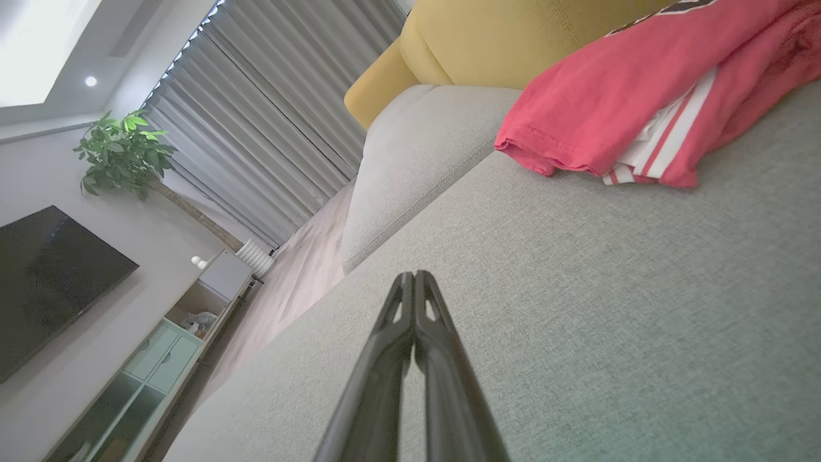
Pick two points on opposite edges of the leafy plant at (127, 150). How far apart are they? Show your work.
Real size ≈ 78.8 cm
Edge pixels: (90, 194), (149, 126)
Apparent size = √((149 − 90)² + (194 − 126)²) = 90 px
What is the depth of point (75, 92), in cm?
266.9
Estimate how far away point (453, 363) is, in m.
0.07
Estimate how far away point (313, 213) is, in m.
3.87
